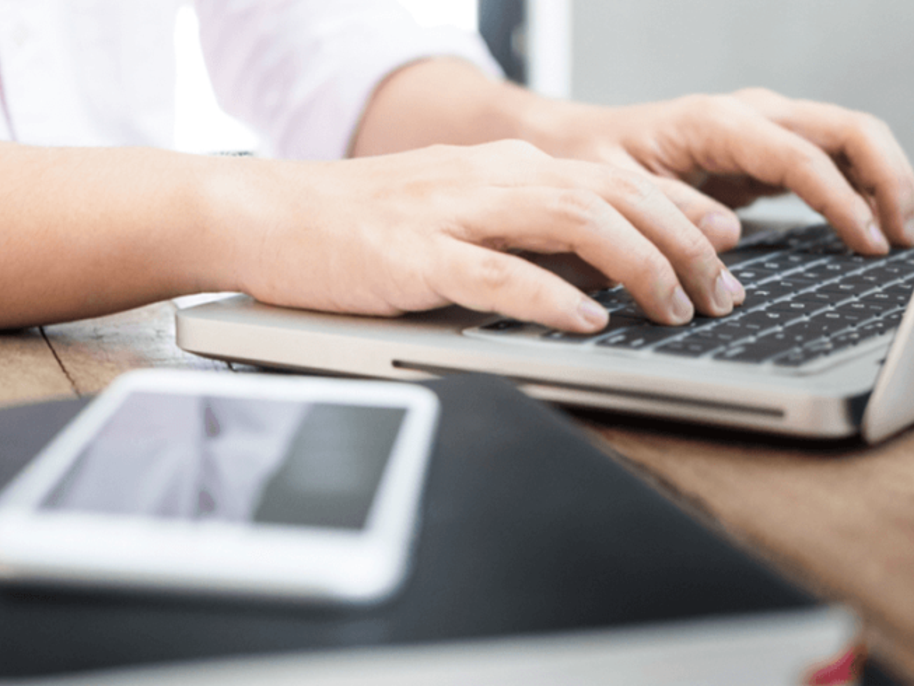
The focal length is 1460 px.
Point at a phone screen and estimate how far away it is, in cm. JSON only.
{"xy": [233, 461], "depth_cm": 27.8}
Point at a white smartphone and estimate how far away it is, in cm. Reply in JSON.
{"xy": [219, 490], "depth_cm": 26.5}
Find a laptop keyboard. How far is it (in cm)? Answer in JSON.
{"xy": [774, 307], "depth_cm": 41.5}
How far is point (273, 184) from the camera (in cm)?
44.0
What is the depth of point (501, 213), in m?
0.41
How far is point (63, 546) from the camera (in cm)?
24.7
